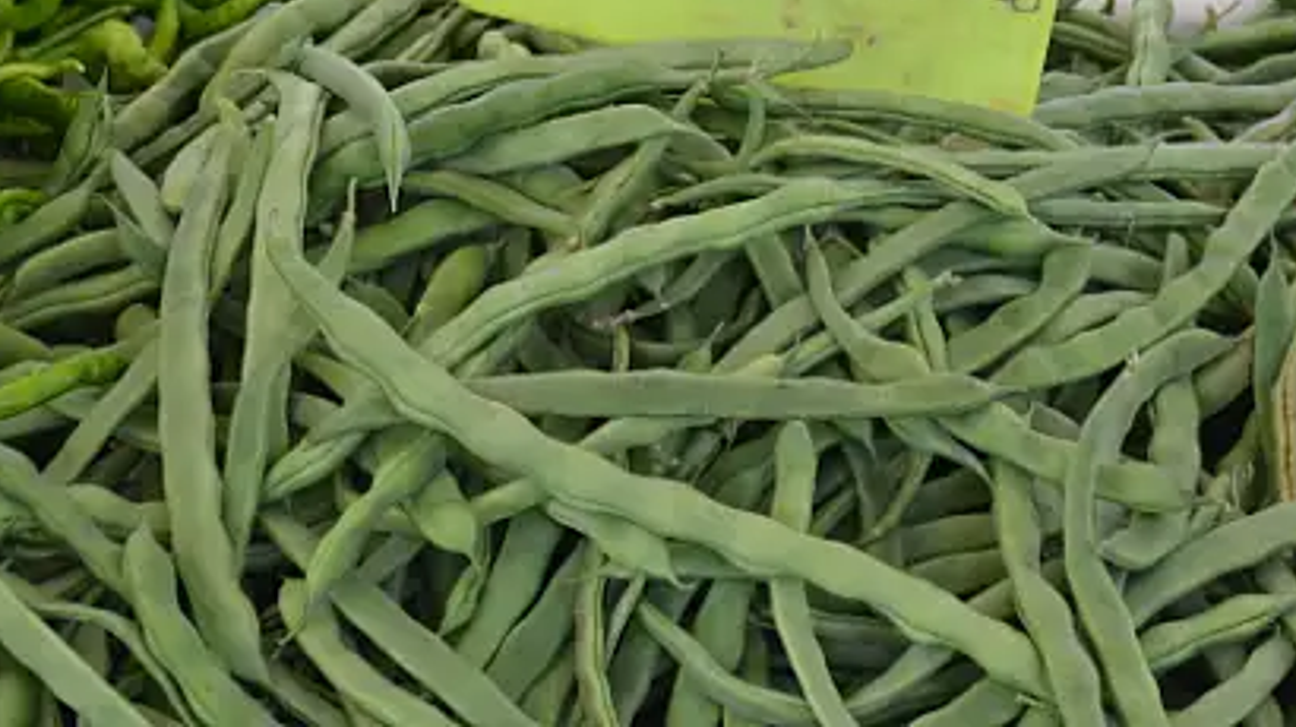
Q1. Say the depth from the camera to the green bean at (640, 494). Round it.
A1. 0.78 metres

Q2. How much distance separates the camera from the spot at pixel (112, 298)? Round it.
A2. 0.85 metres

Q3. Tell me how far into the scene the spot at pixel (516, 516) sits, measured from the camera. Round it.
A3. 0.80 metres

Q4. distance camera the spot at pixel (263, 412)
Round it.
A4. 0.80 metres

